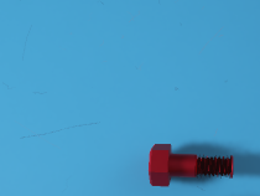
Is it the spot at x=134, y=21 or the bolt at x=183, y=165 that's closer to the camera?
the bolt at x=183, y=165

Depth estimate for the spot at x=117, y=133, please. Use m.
0.143 m

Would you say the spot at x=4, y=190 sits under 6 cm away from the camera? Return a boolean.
false

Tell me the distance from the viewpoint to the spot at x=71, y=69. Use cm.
15.6 cm

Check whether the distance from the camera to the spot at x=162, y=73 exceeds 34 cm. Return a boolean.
false

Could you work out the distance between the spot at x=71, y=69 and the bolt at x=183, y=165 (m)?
0.061 m

